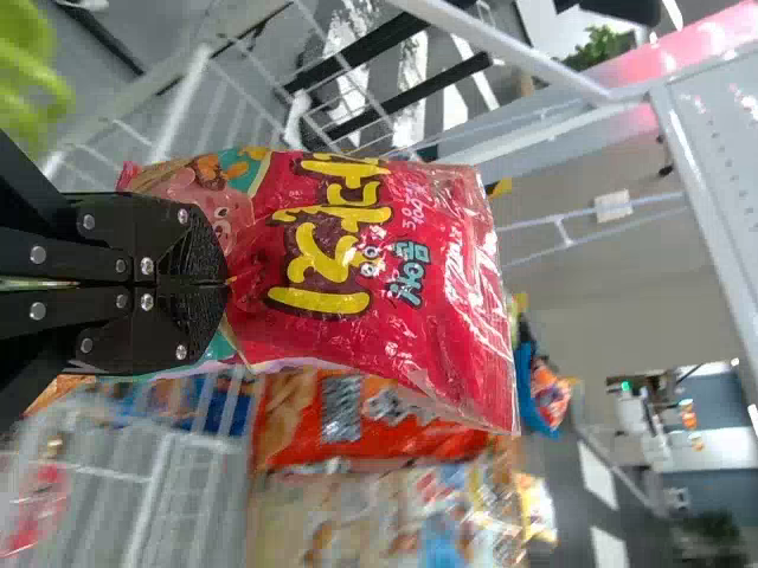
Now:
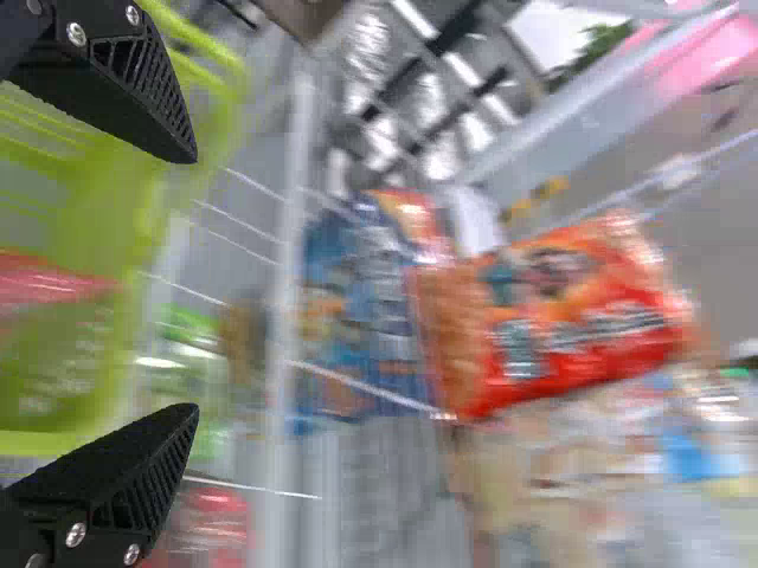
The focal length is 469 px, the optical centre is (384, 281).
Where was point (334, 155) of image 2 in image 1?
[297, 94]
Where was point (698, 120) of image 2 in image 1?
[648, 161]
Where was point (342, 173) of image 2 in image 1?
[301, 115]
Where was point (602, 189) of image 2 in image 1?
[545, 203]
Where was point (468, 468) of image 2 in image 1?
[253, 516]
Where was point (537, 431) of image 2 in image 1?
[324, 499]
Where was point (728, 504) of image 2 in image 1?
out of view
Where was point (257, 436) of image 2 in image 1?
[86, 409]
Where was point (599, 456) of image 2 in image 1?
[367, 543]
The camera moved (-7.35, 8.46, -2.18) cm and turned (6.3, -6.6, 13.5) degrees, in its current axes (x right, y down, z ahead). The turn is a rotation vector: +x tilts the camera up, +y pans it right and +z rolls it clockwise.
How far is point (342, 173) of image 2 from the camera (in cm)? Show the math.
In image 1: (301, 115)
Lens distortion: small
Corrected for the turn = (301, 115) rotated by (-6.3, 6.6, -13.5) degrees = (328, 189)
Disparity in y = 189 - 173 = 16 px
Pixels from centre = 189 - 281 = -92 px
Depth = (focal length × move down - pixels from centre × move ahead) / disparity = (469 × 8.46 - (-92) × (-2.18)) / 16 = (3967.74 - 200.56) / 16 = 3767.18 / 16 = 235.4 cm
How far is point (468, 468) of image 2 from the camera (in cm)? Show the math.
In image 1: (253, 516)
Lens distortion: small
Corrected for the turn = (253, 516) rotated by (-6.3, 6.6, -13.5) degrees = (369, 598)
Disparity in y = 598 - 468 = 130 px
Pixels from centre = 598 - 281 = 317 px
Depth = (focal length × move down - pixels from centre × move ahead) / disparity = (469 × 8.46 - 317 × (-2.18)) / 130 = (3967.74 - (-691.06)) / 130 = 4658.8 / 130 = 35.8 cm
